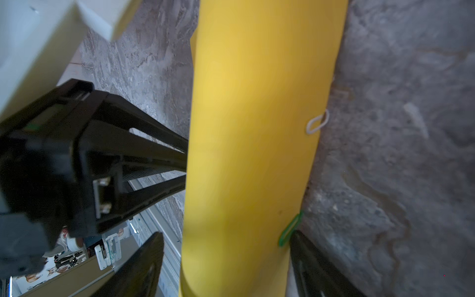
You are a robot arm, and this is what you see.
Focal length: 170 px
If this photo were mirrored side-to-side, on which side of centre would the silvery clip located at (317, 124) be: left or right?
left
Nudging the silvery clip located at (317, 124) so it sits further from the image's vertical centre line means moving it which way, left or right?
right
